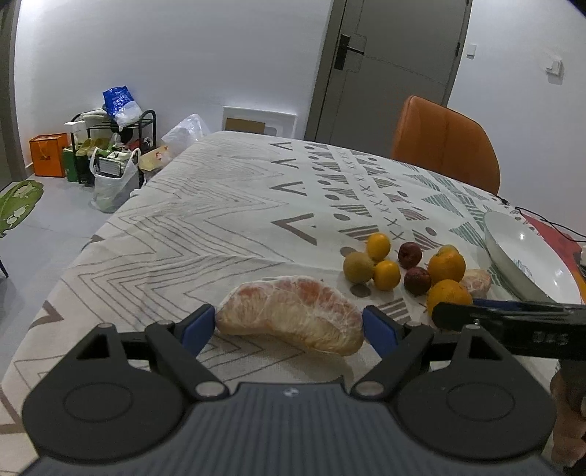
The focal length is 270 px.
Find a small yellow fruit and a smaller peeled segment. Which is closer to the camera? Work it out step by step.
Small yellow fruit: pixel (387, 273), depth ≈ 21.2 cm
Smaller peeled segment: pixel (297, 309), depth ≈ 14.4 cm
Depths: 14.4 < 21.2
Closer: smaller peeled segment
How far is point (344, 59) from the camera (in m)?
1.320
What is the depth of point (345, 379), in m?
0.150
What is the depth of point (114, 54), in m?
1.185
